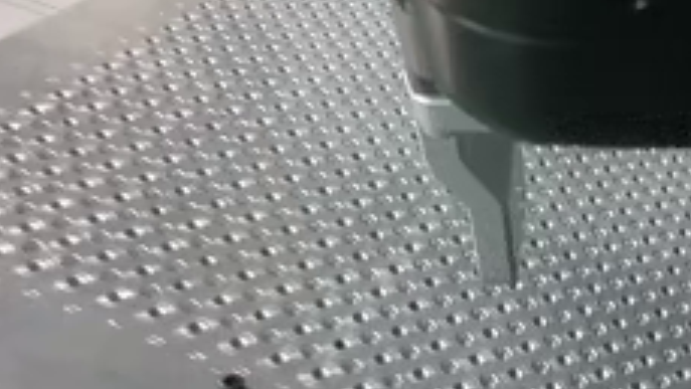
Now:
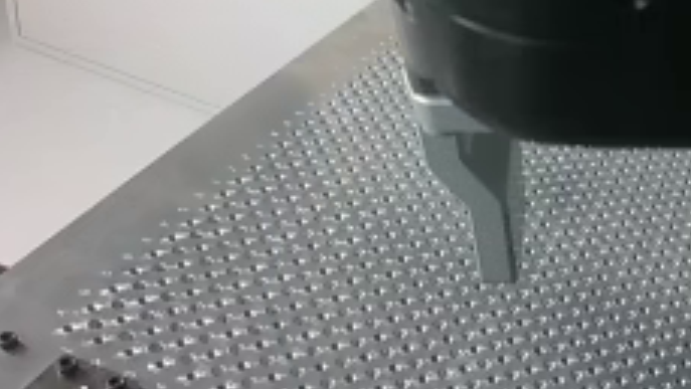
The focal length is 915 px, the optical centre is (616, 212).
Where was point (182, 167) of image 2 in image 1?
[57, 38]
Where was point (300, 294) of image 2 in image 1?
[188, 179]
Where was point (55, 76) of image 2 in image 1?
[4, 21]
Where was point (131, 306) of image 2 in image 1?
out of view
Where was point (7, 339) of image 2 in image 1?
out of view
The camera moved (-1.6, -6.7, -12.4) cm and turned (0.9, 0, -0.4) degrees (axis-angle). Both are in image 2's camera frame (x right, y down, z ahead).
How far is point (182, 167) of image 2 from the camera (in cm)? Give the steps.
Same point in image 1: (57, 38)
Lens distortion: small
Corrected for the turn = (57, 38) rotated by (-0.9, 0, 0.4) degrees = (60, 49)
Disparity in x = 60 - 182 = -122 px
Pixels from centre = 60 - 616 = -556 px
Depth = (focal length * move right - pixels from centre * move ahead) / disparity = (915 * (-1.6) - (-556) * (-12.4)) / (-122) = (-1464 - 6894.4) / (-122) = -8358.4 / (-122) = 68.5 cm
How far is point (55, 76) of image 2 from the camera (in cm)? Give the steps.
Same point in image 1: (4, 21)
Lens distortion: small
Corrected for the turn = (4, 21) rotated by (-0.9, 0, 0.4) degrees = (7, 32)
Disparity in x = 7 - 55 = -48 px
Pixels from centre = 7 - 616 = -609 px
Depth = (focal length * move right - pixels from centre * move ahead) / disparity = (915 * (-1.6) - (-609) * (-12.4)) / (-48) = (-1464 - 7551.6) / (-48) = -9015.6 / (-48) = 187.8 cm
